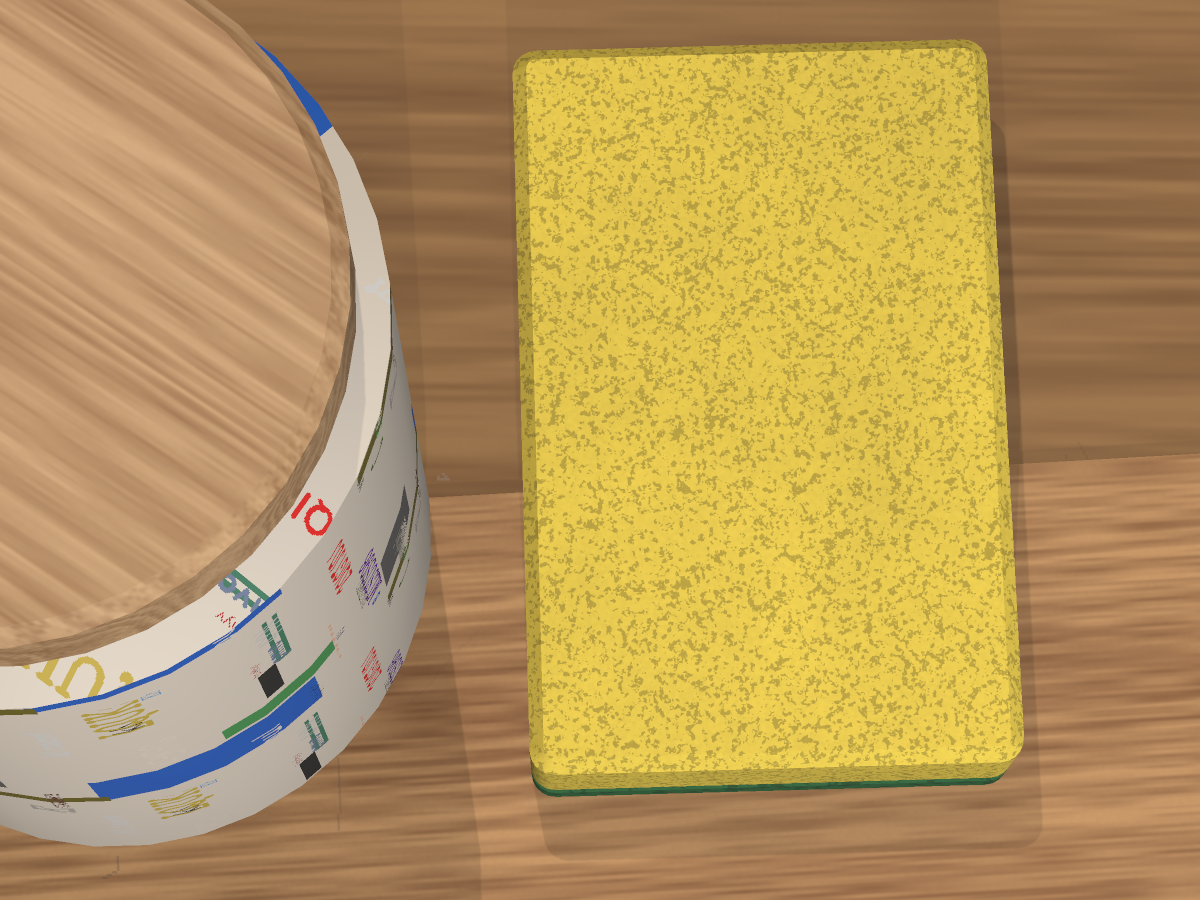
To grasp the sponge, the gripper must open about 6.9 cm.
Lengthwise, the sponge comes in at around 10.7 cm.
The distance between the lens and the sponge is 54.5 cm.
